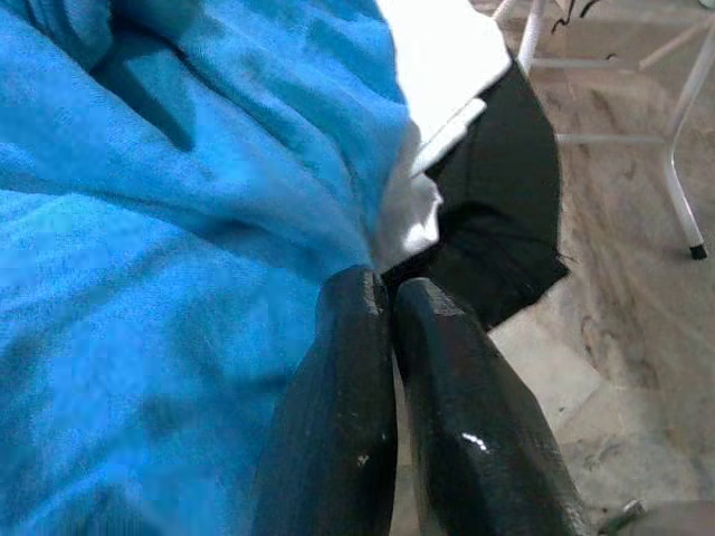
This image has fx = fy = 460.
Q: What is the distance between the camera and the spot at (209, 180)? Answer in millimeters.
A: 108
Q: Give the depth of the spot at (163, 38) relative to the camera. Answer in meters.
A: 0.130
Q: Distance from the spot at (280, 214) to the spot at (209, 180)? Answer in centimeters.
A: 1.9
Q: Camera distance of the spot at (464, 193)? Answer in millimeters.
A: 179
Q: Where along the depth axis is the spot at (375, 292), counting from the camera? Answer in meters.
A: 0.086
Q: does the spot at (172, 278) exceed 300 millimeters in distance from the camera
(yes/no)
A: No.
